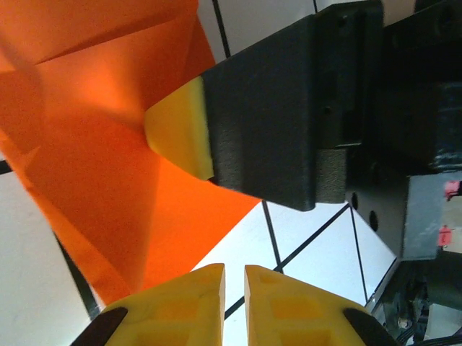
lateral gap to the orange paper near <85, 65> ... Left: 2 inches
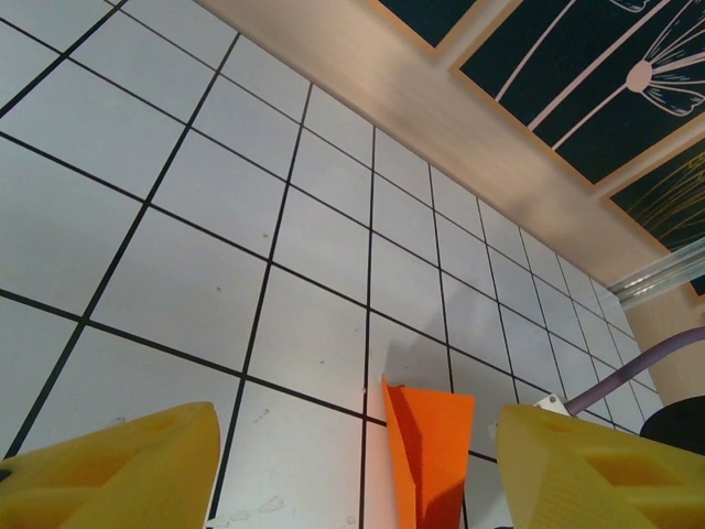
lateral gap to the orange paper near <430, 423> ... Right: 2 inches
